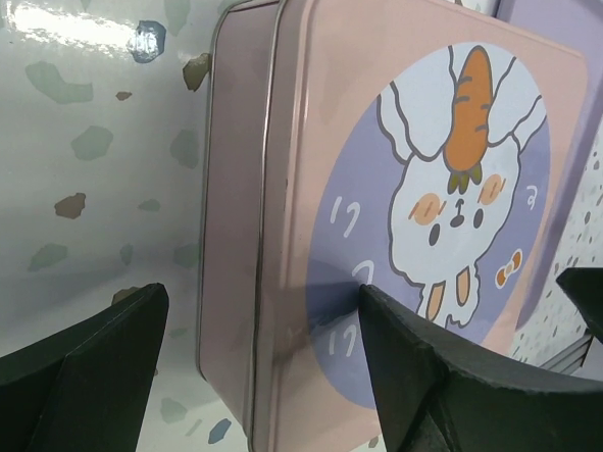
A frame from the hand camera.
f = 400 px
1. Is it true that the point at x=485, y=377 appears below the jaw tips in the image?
Yes.
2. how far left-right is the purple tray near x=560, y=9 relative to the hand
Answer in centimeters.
Should be 22.4cm to the right.
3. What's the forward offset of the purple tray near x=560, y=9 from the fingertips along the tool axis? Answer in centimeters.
About 24.5cm, forward only.
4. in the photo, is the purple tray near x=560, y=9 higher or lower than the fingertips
In the photo, the purple tray near x=560, y=9 appears higher than the fingertips.
